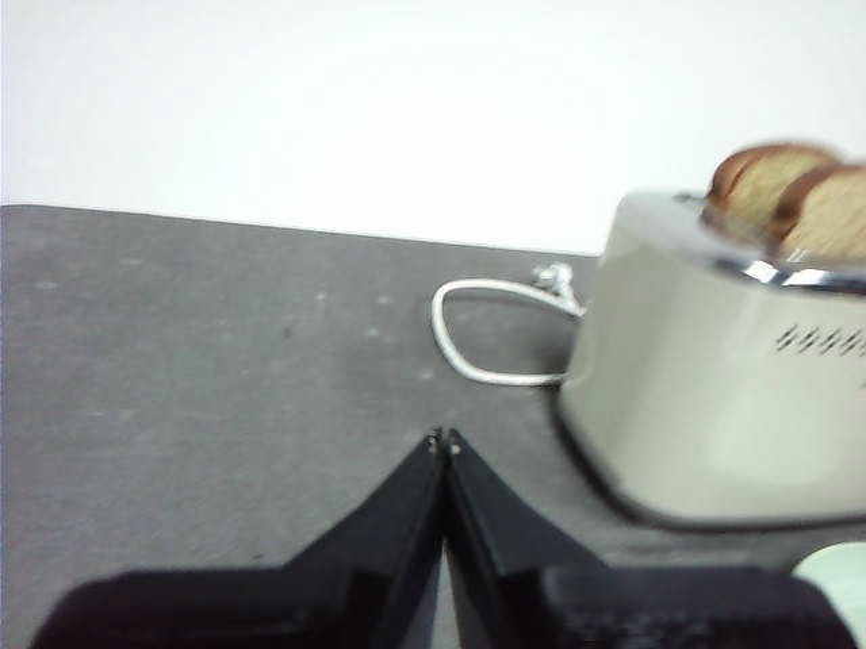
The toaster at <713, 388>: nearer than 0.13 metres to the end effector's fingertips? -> no
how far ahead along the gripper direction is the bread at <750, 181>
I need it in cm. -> 28.7
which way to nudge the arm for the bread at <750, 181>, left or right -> right
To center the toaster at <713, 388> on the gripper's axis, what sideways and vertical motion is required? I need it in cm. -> 14.8 right, then 7.9 down
